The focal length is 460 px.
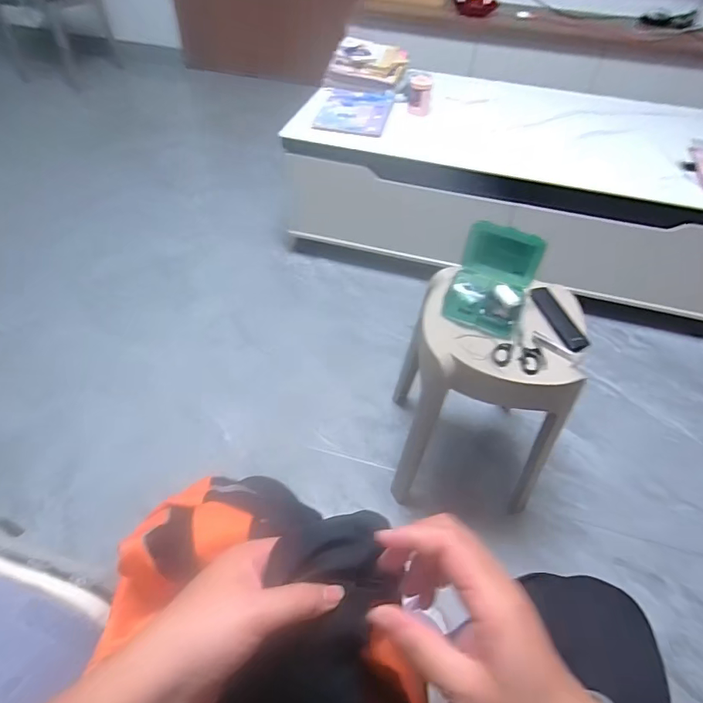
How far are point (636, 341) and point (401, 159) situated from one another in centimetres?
110.4

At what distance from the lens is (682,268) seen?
4.432 ft

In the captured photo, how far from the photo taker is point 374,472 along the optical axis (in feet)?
3.559

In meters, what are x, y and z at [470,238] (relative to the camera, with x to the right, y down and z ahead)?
(0.212, -0.201, 0.824)

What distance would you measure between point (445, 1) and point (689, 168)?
1.424m

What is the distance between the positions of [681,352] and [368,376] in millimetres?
1162

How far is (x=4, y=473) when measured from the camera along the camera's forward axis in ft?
3.462

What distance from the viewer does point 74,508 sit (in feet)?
3.340

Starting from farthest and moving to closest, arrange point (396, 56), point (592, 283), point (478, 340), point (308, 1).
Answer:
1. point (308, 1)
2. point (396, 56)
3. point (592, 283)
4. point (478, 340)

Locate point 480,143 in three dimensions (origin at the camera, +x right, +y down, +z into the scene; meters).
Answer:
(0.412, -0.664, 1.478)

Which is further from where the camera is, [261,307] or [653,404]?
[653,404]

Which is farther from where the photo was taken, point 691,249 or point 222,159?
point 222,159

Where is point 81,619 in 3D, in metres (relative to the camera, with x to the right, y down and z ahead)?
(-0.306, 0.303, 0.525)

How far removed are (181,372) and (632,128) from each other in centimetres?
149.1

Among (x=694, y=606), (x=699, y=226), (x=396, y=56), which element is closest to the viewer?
(x=694, y=606)

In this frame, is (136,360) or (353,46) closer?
(136,360)

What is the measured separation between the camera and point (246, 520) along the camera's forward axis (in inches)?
17.06

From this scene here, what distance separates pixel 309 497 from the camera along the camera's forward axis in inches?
41.15

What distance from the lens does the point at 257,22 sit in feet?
6.898

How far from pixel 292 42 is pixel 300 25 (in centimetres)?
7.7

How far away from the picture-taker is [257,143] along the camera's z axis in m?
2.075

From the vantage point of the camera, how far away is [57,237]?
1.703 m

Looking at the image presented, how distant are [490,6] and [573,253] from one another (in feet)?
4.809
